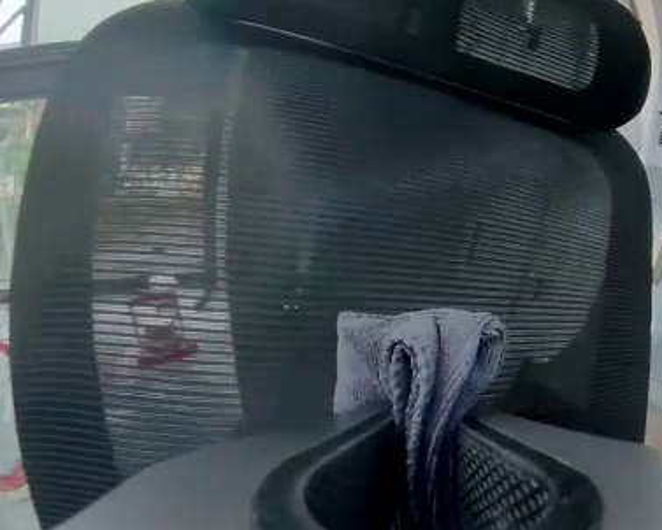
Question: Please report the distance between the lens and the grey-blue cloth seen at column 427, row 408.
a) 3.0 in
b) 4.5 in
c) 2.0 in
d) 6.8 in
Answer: a

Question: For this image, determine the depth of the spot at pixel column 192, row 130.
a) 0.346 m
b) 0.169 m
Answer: b

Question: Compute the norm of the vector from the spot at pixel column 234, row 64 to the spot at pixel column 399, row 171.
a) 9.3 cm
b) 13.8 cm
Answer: b

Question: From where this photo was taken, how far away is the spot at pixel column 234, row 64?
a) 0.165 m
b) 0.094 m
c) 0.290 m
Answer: a

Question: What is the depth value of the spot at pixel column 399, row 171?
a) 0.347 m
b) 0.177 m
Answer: b

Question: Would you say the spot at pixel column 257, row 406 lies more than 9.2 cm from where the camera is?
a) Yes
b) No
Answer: a

